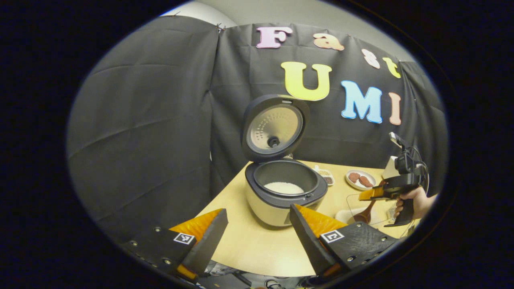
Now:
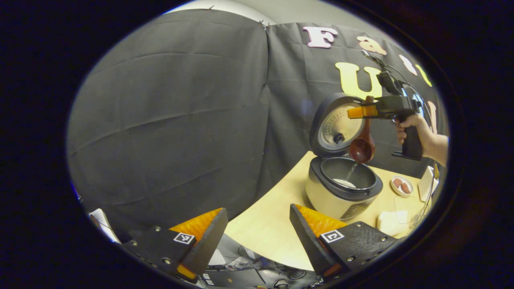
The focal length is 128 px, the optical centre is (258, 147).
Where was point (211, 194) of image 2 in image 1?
[167, 208]
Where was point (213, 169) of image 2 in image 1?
[162, 182]
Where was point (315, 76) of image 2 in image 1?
[258, 79]
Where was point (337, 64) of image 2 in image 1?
[283, 64]
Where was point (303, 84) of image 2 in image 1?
[246, 87]
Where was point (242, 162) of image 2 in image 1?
[189, 172]
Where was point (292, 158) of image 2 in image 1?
[239, 163]
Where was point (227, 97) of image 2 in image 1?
[167, 107]
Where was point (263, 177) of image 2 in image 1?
[215, 184]
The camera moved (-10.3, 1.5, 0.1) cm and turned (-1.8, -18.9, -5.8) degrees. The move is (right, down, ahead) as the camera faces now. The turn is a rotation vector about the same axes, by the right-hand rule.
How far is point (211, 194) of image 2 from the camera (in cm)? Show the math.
In image 1: (167, 208)
Lens distortion: too large to triangulate
Depth by eye ≈ 80.6 cm
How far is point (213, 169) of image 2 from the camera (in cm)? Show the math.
In image 1: (162, 182)
Lens distortion: too large to triangulate
Depth by eye ≈ 78.3 cm
